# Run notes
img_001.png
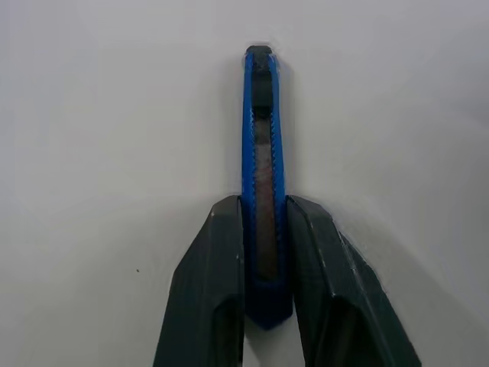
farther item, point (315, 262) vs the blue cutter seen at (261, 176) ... the blue cutter seen at (261, 176)
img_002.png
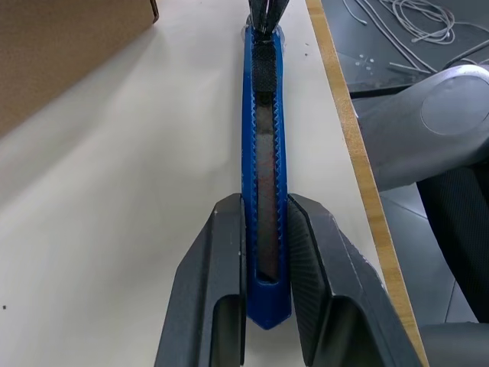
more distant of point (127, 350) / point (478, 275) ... point (478, 275)
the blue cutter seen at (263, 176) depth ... 10 cm
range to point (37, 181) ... 11 cm
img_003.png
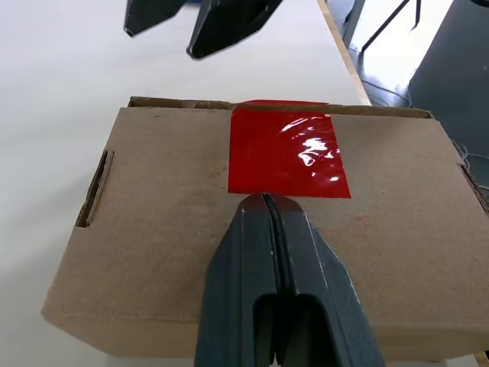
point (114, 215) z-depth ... 10 cm
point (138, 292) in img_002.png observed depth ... 9 cm
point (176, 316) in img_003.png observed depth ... 8 cm
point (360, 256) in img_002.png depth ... 7 cm
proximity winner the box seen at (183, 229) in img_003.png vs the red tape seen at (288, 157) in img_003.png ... the box
